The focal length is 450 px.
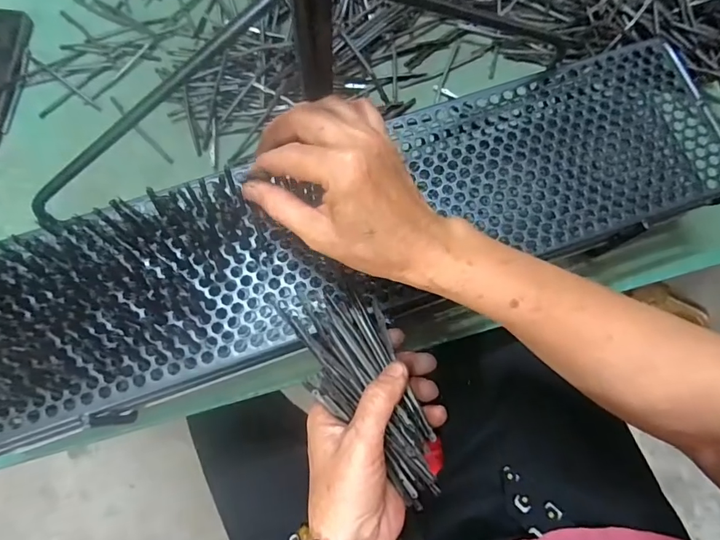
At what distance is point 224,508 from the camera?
1.550 ft

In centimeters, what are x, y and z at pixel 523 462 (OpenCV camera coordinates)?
(14.5, 17.1, 40.1)

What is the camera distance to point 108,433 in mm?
368

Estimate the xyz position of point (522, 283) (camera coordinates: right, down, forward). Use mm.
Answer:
(92, 8, 258)

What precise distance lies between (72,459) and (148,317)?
2.812 feet

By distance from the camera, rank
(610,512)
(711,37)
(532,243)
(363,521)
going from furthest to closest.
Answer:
1. (711,37)
2. (610,512)
3. (532,243)
4. (363,521)

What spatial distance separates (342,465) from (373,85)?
1.195ft

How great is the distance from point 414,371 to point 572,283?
11.0cm

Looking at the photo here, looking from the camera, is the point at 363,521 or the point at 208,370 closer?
the point at 363,521

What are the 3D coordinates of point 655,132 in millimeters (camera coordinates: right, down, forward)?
(233, -109, 360)

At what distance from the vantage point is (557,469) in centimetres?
39.6

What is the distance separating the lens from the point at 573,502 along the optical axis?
383mm

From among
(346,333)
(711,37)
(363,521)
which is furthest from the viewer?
(711,37)

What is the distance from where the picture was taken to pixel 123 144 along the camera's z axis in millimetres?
427

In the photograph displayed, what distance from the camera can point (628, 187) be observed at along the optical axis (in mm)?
347

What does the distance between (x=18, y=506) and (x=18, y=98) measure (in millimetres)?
870

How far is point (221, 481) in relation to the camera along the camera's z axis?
18.97 inches

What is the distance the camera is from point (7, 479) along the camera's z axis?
0.900 meters

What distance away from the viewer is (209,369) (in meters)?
0.304

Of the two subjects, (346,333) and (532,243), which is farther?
(532,243)

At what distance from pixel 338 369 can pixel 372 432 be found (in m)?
0.047

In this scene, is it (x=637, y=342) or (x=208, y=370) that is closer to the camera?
(x=637, y=342)

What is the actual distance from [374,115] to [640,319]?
20.1 cm
